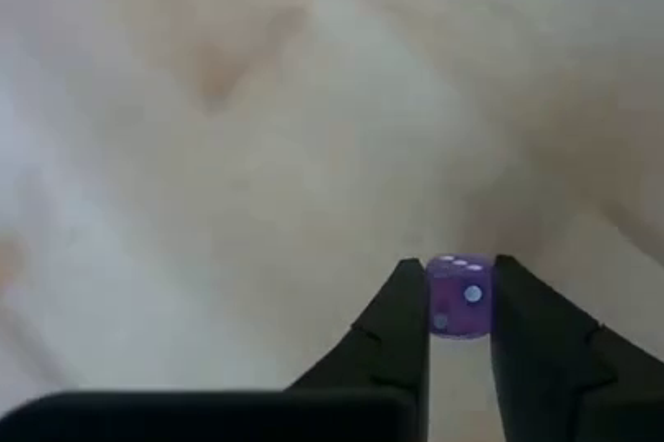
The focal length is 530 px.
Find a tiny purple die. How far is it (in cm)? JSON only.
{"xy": [457, 293], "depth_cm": 9.7}
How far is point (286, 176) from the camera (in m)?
0.126
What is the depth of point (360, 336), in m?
0.071
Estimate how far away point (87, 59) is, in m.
0.139
